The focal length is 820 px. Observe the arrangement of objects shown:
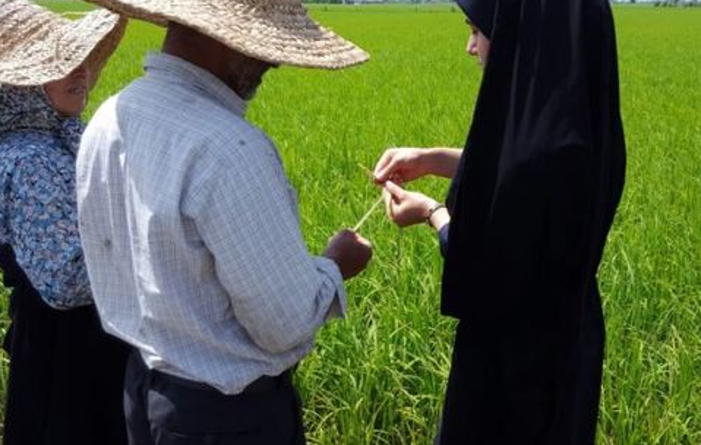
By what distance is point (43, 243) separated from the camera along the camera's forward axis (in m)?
1.74

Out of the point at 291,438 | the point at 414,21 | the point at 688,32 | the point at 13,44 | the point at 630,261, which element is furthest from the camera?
the point at 414,21

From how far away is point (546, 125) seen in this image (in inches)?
57.1

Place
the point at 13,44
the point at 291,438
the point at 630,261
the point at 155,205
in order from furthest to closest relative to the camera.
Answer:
the point at 630,261, the point at 13,44, the point at 291,438, the point at 155,205

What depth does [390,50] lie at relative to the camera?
17209mm

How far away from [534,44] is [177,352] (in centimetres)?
83

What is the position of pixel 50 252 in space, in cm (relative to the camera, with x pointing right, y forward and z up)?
(-64, 174, -6)

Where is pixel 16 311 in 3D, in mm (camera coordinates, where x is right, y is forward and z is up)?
(-807, 1996, -214)

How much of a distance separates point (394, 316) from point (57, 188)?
1.30 metres

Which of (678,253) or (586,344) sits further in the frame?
(678,253)

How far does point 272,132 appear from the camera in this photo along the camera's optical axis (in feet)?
21.1

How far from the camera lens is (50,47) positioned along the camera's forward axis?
197 centimetres

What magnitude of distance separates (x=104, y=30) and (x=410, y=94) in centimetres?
742

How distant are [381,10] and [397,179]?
178 ft

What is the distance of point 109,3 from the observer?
152 cm

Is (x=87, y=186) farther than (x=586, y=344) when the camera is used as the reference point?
No

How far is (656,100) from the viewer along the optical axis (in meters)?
9.25

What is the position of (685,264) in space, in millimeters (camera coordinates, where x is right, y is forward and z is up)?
(1330, 3268, -165)

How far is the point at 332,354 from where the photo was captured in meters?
2.67

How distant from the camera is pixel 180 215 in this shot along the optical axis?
4.28 feet

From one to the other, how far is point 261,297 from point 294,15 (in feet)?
1.77

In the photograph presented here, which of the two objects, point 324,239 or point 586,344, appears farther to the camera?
point 324,239

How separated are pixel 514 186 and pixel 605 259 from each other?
82.1 inches
